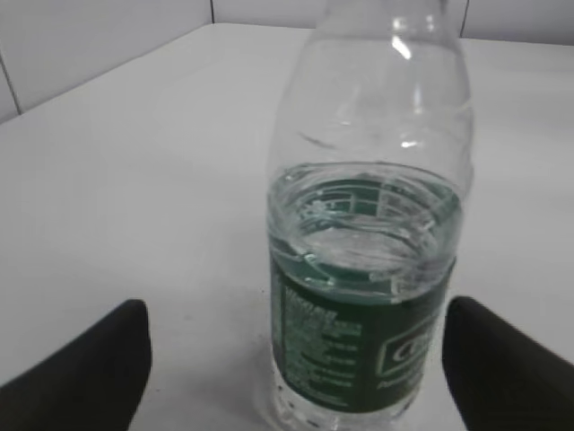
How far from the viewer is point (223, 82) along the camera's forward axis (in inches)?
19.18

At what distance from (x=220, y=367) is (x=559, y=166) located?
28.7 centimetres

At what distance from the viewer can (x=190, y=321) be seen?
217mm

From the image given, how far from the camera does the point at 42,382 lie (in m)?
0.080

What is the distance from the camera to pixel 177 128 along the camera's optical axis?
1.290ft

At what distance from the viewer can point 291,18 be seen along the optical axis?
2.256 ft

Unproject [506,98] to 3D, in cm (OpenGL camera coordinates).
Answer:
(21.6, 10.1, -43.8)

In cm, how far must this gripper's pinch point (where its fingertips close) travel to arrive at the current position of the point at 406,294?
3.2

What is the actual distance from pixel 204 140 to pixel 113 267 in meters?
0.156

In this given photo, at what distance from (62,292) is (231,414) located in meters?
0.117

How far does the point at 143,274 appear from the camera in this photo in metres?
0.244

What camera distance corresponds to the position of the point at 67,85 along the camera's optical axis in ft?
1.555

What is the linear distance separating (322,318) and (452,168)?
23.6 cm

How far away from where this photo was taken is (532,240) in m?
0.264

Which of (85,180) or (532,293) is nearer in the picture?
(532,293)

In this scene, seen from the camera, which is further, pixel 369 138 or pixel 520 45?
pixel 520 45

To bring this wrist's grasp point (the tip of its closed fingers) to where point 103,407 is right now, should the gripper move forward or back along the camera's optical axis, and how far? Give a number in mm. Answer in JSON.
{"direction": "back", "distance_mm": 27}

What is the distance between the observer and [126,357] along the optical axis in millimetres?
103

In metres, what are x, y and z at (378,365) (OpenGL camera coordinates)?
(0.028, -0.051, -0.137)

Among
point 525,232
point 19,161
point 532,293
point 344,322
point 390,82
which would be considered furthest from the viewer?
point 390,82

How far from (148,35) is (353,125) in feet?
1.125

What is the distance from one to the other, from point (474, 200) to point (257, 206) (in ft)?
0.478

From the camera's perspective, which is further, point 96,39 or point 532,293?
point 96,39

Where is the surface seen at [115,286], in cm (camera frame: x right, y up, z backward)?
(-9.2, -4.6, -23.7)

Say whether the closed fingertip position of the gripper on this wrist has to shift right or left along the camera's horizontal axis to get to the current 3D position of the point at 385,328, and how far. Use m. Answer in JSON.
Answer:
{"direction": "right", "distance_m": 0.026}

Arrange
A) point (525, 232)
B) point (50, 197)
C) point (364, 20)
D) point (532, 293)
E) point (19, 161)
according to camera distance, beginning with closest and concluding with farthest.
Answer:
point (532, 293), point (525, 232), point (50, 197), point (19, 161), point (364, 20)

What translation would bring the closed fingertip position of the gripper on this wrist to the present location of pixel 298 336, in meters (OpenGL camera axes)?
(0.001, -0.008, -0.020)
